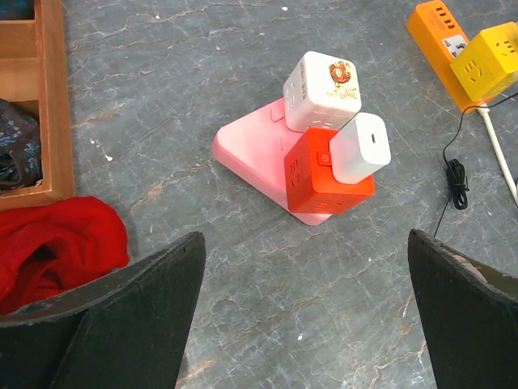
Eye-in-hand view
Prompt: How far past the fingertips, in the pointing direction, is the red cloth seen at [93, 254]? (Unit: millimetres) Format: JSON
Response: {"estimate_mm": 61}

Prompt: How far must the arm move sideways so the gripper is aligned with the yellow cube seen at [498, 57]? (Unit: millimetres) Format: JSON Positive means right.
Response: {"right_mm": 210}

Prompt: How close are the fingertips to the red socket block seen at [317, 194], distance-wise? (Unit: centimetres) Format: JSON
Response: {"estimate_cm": 13.5}

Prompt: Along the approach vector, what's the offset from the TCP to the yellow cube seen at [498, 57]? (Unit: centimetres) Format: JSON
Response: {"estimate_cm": 27.7}

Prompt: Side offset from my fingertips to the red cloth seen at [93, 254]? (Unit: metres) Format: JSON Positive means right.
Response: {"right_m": -0.171}

